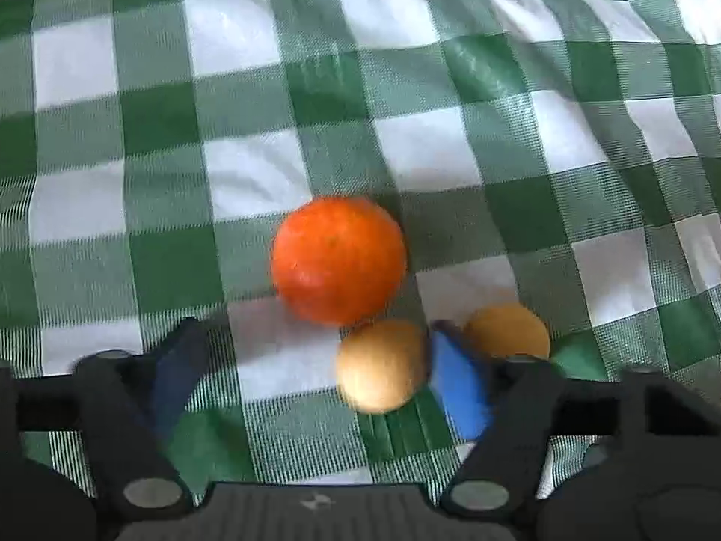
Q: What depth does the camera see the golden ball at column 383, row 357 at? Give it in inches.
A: ~6 inches
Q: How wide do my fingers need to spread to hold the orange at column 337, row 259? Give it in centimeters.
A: ~4 centimeters
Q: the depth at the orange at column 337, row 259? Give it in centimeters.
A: ~15 centimeters
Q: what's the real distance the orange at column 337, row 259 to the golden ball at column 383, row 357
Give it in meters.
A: ~0.03 meters
